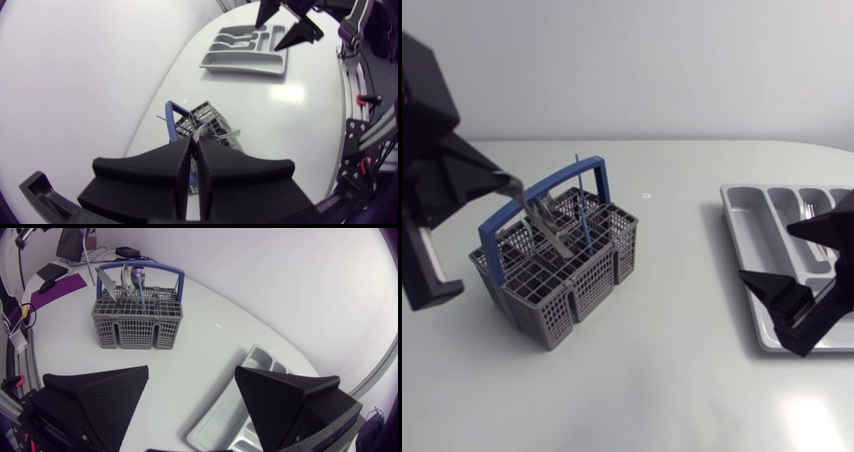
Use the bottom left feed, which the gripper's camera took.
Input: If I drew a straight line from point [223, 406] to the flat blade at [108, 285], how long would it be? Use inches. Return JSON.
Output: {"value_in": 14.4}
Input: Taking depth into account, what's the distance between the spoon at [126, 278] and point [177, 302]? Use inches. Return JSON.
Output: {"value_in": 5.7}
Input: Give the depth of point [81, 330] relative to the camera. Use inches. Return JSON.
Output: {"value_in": 13.7}
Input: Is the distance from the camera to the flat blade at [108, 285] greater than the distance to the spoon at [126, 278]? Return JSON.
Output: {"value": false}
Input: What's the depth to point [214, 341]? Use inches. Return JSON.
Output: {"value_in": 18.8}
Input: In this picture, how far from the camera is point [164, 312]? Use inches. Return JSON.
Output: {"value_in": 12.8}
